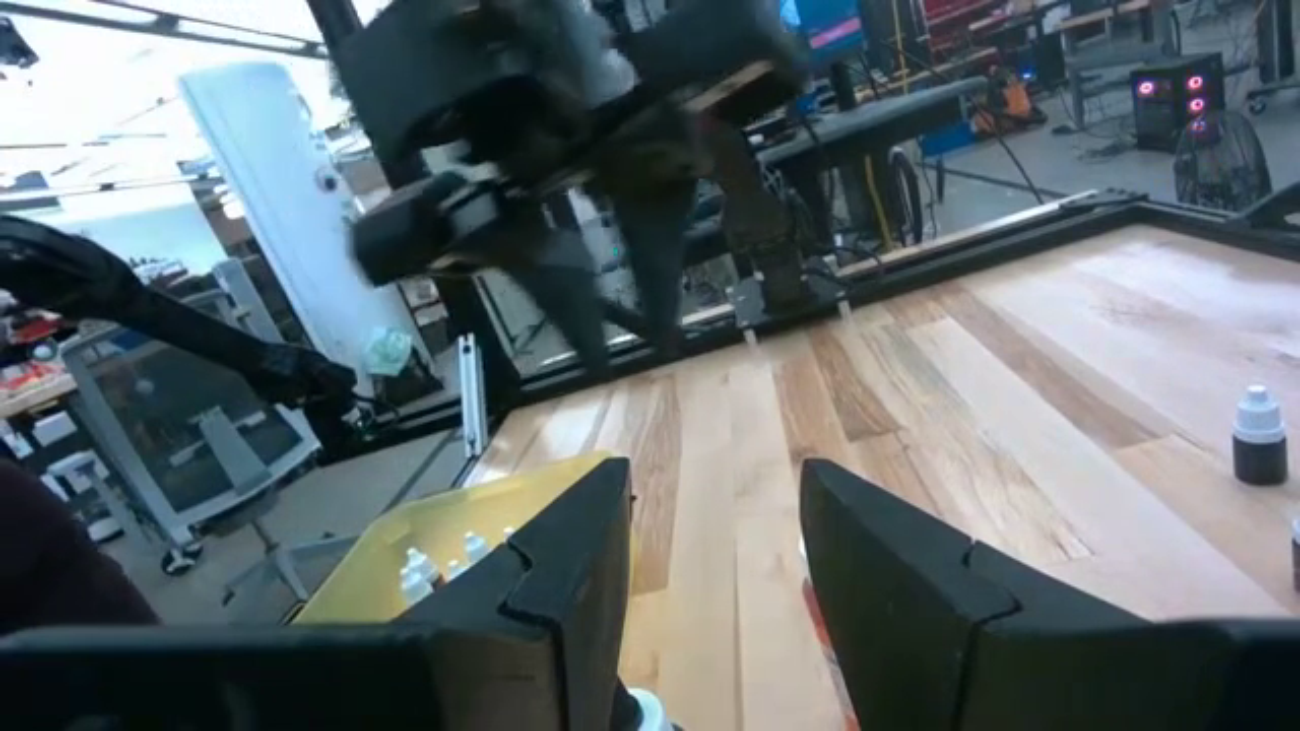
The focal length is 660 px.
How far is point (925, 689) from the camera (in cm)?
6.6
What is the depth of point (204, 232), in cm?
380.7
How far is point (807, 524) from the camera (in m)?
0.10
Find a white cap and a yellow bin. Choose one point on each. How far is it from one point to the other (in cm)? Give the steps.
White cap: at (1262, 429), depth ≈ 30.8 cm
Yellow bin: at (427, 524), depth ≈ 46.0 cm
Gap across the image ≈ 45.3 cm
Depth gap = 46.0 - 30.8 = 15.2 cm
Straight-line distance = √(gap across the image² + depth gap²) = √(45.3² + 15.2²) = 47.8 cm
